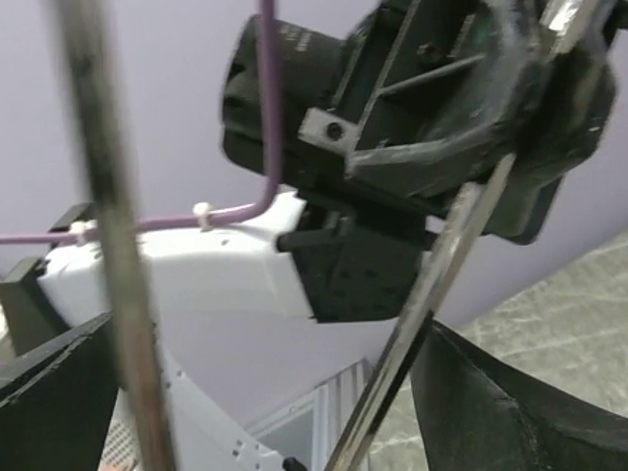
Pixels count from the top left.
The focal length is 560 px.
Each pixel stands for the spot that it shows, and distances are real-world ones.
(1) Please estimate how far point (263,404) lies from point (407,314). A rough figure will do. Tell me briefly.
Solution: I get 0.80 m.
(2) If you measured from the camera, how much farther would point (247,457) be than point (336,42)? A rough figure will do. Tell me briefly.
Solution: About 0.23 m further away.
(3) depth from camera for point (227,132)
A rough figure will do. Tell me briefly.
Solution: That's 0.27 m.
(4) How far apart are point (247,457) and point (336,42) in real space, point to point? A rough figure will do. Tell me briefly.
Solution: ~0.37 m
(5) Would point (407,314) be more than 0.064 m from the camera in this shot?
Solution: yes
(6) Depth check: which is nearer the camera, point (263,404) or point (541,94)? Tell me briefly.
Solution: Point (541,94) sits closer.
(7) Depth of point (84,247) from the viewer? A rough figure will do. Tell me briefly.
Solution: Roughly 0.36 m from the viewpoint.
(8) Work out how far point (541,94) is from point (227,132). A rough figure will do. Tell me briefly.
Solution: Just about 0.20 m.
